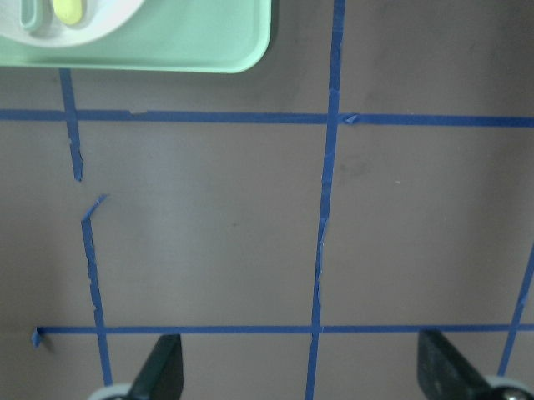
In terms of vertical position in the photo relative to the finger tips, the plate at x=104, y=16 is further up.
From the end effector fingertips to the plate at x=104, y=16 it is 30 cm.
